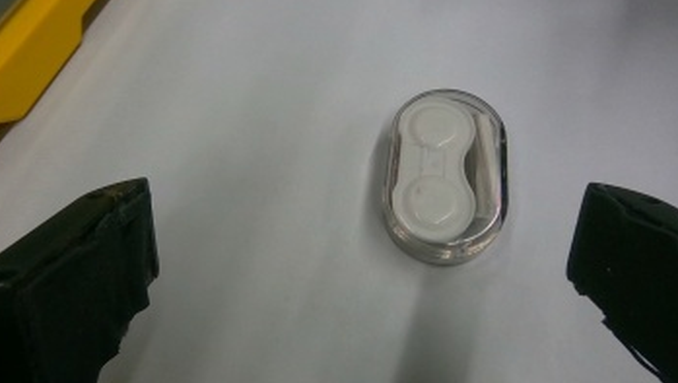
Give me the depth of the point at (292, 255). (Unit: inches)
Roughly 6.0 inches.
Which is nearer to the camera, would you say: the point at (148, 376) or the point at (626, 317)?
The point at (626, 317) is nearer the lens.
The point at (245, 41) vs the point at (177, 300), which is nearer the lens?
The closer one is the point at (177, 300).
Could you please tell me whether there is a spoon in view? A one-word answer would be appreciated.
No
Can you tell if the point at (642, 341) is closer to the camera than the case at (445, 175)? True or false?
true
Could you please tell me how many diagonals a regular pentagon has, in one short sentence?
A regular pentagon has five diagonals.
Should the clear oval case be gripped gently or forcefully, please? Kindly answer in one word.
Gently
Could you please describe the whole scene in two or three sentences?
A small clear oval case rests on a plain white surface, with a white piece with two round ends inside it. Two dark gripper fingers reach in from the left and right sides. Part of a yellow object is visible in the upper left corner.
